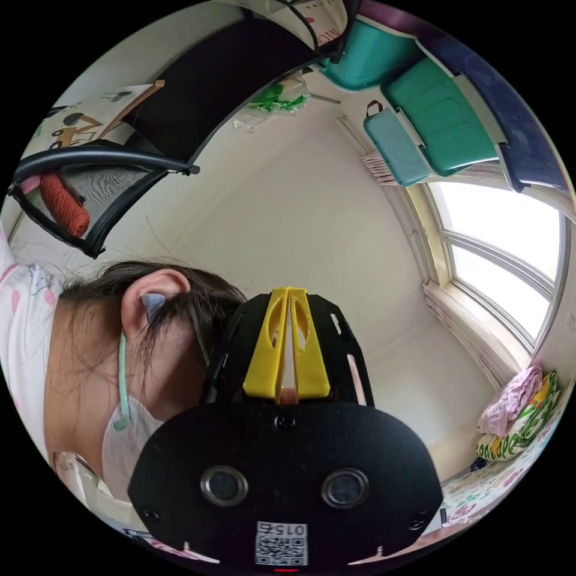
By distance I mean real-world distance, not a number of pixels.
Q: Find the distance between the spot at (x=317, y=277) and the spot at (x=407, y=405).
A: 277 centimetres
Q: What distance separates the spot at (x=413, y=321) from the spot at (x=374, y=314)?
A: 100 centimetres
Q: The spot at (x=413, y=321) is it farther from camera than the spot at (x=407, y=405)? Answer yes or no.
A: yes
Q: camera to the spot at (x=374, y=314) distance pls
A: 289 centimetres
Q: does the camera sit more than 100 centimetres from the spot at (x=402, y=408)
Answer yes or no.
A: yes
